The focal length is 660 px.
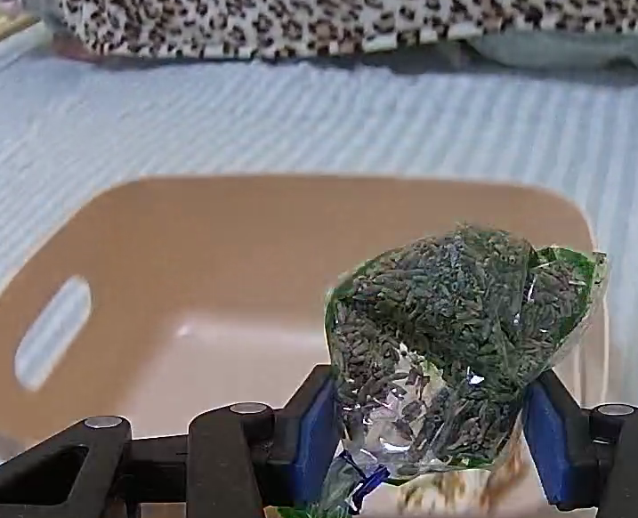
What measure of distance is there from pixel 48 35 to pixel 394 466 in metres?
1.266

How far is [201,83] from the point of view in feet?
2.675

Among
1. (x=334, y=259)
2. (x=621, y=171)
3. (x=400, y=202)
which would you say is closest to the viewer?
(x=400, y=202)

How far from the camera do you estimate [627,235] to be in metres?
0.455

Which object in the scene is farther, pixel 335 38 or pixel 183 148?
pixel 335 38

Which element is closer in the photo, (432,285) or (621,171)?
(432,285)

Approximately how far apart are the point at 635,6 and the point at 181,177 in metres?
0.483

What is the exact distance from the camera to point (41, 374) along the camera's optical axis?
445 millimetres

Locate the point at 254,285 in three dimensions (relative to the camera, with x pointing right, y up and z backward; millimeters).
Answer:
(-42, -17, -429)

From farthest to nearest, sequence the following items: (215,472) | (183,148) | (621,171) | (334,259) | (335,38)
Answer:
(335,38) → (183,148) → (621,171) → (334,259) → (215,472)

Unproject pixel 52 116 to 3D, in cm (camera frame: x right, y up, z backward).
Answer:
(-35.9, 18.2, -82.1)

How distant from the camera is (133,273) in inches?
16.84

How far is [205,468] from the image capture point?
0.084 meters

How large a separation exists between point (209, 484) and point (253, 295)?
1.168 ft

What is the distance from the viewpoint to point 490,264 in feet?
0.417

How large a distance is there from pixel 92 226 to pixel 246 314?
0.118 meters

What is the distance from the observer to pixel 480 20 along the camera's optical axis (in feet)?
2.192

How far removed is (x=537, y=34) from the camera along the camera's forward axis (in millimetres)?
660

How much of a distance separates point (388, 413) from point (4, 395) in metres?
0.273

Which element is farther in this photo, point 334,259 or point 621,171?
point 621,171

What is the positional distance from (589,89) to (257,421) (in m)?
0.647

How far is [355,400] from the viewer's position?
0.125 metres

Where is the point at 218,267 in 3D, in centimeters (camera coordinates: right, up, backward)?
(-6.5, -0.6, -43.0)
